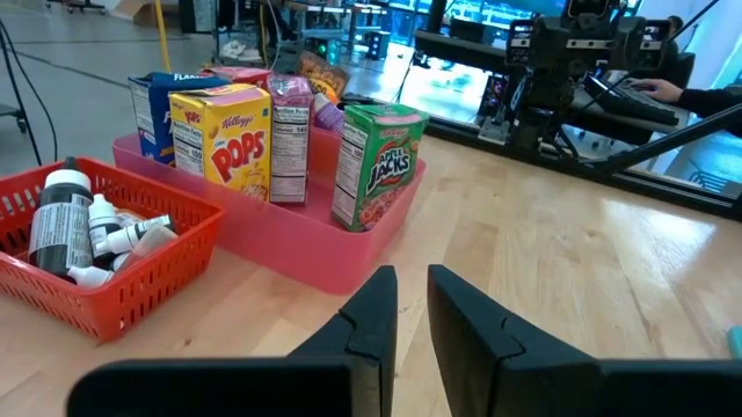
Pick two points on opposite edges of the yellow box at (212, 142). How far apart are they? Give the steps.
True size ≈ 7.8 cm
Opposite edges: (174, 142), (269, 142)
Size in pixels = 269 − 174 = 95 px
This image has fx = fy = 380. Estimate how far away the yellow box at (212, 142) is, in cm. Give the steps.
Distance = focal length × true size / size in pixels = 380 × 7.8 / 95 = 31.2 cm
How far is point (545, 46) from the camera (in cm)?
47.0
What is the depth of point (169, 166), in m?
0.333
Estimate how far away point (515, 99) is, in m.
0.682
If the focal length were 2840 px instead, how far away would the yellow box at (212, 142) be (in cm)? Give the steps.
Distance = focal length × true size / size in pixels = 2840 × 7.8 / 95 = 233.2 cm
